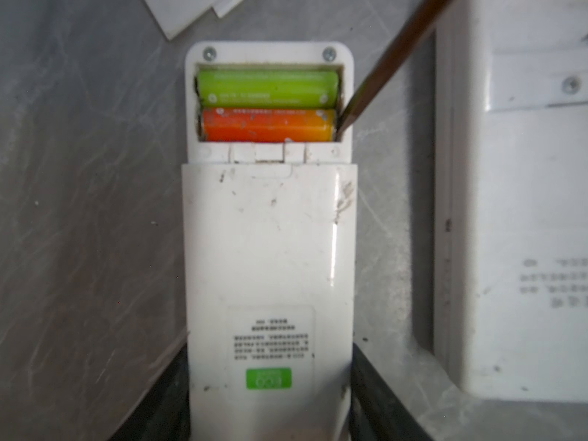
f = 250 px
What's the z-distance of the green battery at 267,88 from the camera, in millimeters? about 74 millimeters
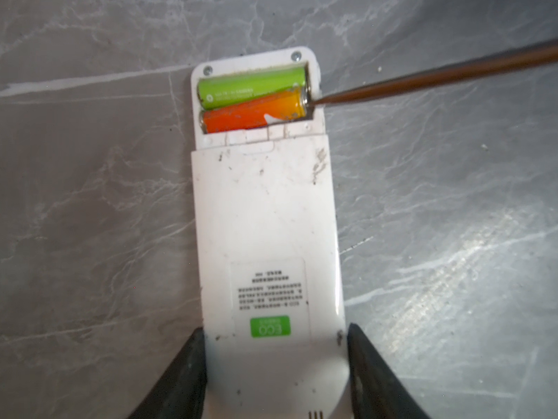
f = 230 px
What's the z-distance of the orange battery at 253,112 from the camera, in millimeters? about 92 millimeters
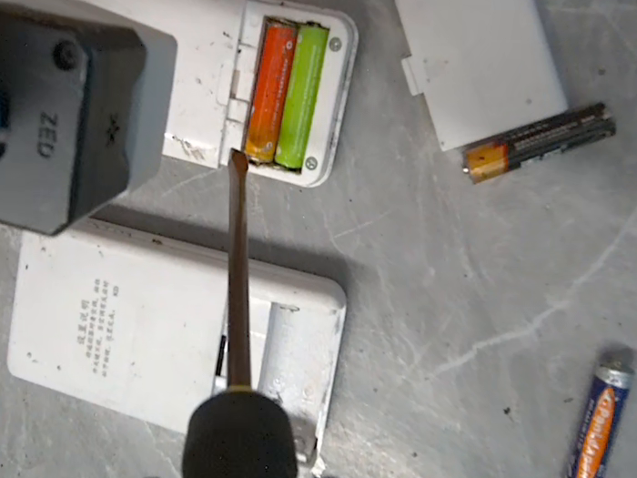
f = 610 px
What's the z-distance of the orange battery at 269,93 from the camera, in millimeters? about 194 millimeters
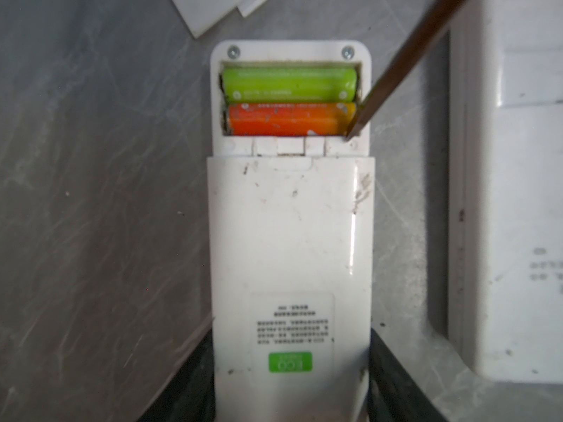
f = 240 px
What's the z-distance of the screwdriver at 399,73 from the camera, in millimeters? about 51 millimeters
